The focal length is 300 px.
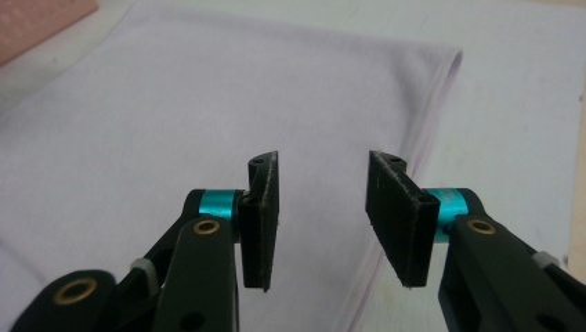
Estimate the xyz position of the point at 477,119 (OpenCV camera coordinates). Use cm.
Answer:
(12.8, -3.2, 20.6)

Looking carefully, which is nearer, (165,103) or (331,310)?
(331,310)

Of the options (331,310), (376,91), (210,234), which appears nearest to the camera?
(210,234)

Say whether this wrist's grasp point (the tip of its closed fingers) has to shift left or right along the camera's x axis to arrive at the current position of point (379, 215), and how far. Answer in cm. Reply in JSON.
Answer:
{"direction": "right", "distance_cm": 1.8}

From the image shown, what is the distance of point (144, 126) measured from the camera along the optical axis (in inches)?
9.96

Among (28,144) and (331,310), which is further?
(28,144)

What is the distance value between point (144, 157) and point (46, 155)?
0.307 feet

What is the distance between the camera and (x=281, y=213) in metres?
0.186

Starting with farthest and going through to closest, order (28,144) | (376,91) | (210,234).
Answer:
(28,144) > (376,91) > (210,234)

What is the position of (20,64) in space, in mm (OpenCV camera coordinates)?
(-320, -119, 351)

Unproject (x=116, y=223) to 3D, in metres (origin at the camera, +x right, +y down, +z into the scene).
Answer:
(-0.117, 0.039, 0.199)

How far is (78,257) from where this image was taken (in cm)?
18.8

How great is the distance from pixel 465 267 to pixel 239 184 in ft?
0.518

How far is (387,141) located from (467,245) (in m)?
0.150

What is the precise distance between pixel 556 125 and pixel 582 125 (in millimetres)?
14

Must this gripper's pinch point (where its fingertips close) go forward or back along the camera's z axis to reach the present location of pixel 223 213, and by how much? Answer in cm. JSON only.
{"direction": "back", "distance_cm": 3.5}

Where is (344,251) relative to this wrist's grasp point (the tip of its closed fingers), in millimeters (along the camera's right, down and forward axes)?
(20, 41, 54)

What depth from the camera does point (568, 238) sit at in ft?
0.506

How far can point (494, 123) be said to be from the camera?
203mm

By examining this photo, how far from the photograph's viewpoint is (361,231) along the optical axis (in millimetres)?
172

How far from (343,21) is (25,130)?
1.048 ft

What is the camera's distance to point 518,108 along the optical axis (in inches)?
8.15

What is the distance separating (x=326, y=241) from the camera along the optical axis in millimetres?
171

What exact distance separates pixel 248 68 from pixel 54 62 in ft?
0.793

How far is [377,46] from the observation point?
0.270 m

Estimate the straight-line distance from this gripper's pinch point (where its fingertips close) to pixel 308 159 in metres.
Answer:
0.095

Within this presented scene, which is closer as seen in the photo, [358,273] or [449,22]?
[358,273]
